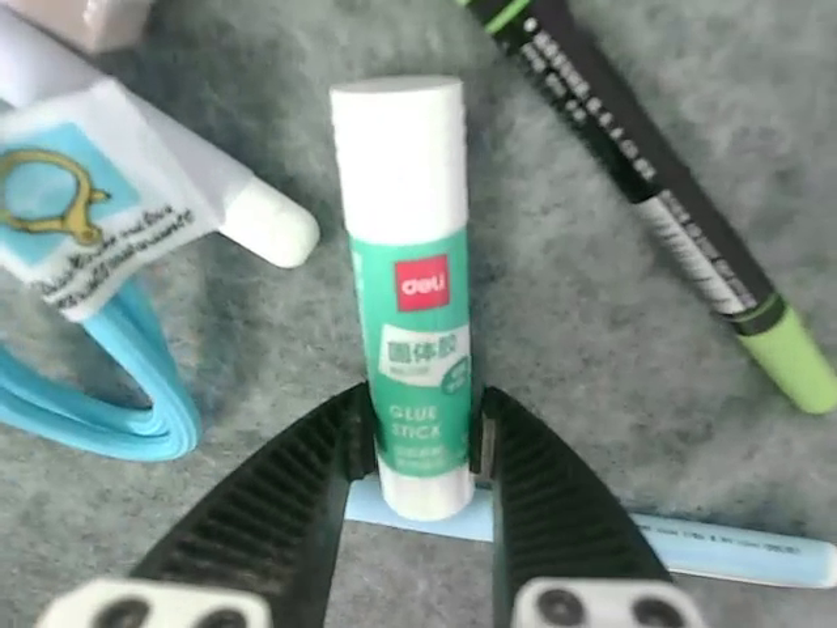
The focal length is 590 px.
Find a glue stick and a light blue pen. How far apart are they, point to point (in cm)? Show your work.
Glue stick: pixel (406, 262), depth ≈ 10.0 cm
Light blue pen: pixel (733, 556), depth ≈ 13.7 cm
Gap across the image ≈ 9.9 cm
Depth gap = 13.7 − 10.0 = 3.7 cm
Total distance = √(gap across the image² + depth gap²) = √(9.9² + 3.7²) = 10.6 cm
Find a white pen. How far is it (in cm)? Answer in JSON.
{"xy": [262, 223], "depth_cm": 10.4}
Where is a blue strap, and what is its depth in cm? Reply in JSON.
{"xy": [162, 421], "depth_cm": 12.3}
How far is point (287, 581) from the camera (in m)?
0.080
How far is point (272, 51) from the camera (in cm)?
10.0
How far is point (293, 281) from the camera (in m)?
0.119
